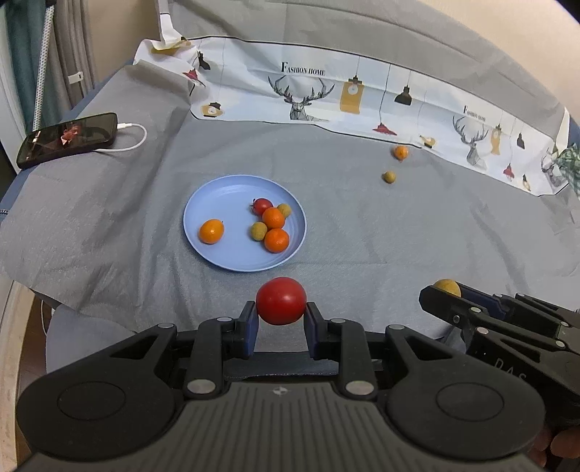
sensor-to-small yellow fruit seen at x=389, y=177 distance ... 0.555 m.
measured depth of the blue plate seen at x=214, y=198 ... 0.441 m.
the printed white cloth seen at x=326, y=94 distance to camera ... 0.670 m.
the red tomato seen at x=281, y=300 range from camera ... 0.132 m.
